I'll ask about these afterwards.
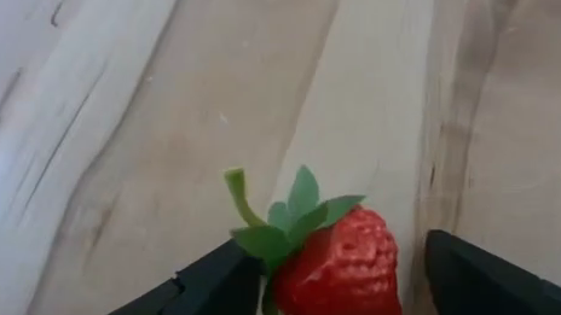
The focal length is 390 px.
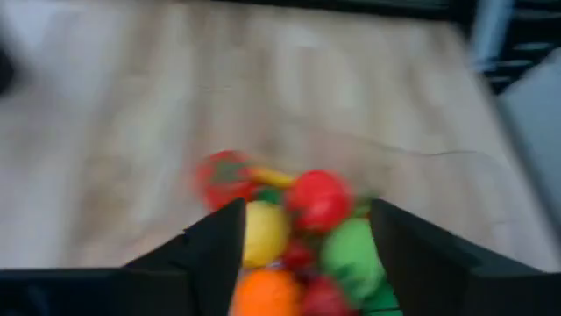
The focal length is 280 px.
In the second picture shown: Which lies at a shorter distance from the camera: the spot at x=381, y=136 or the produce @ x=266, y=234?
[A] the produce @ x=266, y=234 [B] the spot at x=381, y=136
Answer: [A]
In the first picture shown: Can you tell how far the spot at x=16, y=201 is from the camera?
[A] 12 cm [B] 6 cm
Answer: [A]
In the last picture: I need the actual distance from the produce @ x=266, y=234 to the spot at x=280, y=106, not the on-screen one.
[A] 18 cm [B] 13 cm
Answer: [A]
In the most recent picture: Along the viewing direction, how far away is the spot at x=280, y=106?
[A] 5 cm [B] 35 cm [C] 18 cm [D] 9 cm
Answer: [B]
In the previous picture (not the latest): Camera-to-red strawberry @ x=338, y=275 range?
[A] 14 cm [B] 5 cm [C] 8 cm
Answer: [C]
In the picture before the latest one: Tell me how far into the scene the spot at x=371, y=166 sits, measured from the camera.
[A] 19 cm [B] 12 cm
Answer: [B]
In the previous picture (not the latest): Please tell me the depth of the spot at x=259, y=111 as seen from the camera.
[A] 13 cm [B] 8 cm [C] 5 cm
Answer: [A]
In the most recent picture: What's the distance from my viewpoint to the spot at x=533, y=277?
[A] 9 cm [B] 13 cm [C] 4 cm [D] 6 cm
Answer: [C]
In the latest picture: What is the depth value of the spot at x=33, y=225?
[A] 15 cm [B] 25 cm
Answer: [B]
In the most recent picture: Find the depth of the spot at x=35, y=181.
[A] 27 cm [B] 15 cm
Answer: [A]
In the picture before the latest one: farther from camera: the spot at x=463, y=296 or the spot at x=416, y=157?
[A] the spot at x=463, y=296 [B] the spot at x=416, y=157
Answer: [B]
